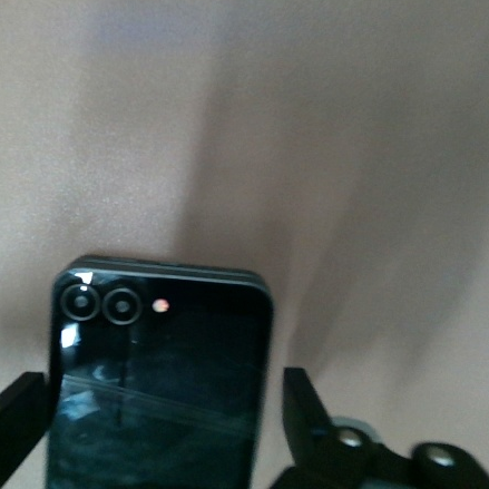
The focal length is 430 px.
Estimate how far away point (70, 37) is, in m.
0.141
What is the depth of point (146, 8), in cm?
13.9
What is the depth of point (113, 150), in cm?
14.7
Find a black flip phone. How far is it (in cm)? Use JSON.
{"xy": [160, 343], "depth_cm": 14.1}
